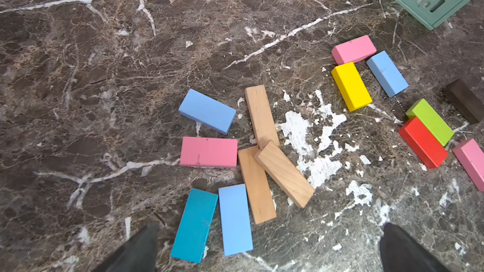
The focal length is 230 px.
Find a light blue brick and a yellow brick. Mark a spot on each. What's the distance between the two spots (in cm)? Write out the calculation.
Light blue brick: at (199, 107), depth ≈ 27.4 cm
Yellow brick: at (346, 75), depth ≈ 32.1 cm
Gap across the image ≈ 19.1 cm
Depth gap = 32.1 - 27.4 = 4.7 cm
Distance = √(gap across the image² + depth gap²) = √(19.1² + 4.7²) = 19.7 cm
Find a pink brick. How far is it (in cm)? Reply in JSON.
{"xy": [474, 161], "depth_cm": 31.5}
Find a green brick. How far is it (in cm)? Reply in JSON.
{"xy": [421, 110], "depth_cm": 32.5}
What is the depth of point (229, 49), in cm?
32.0
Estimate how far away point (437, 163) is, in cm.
30.3
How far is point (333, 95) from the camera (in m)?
0.33
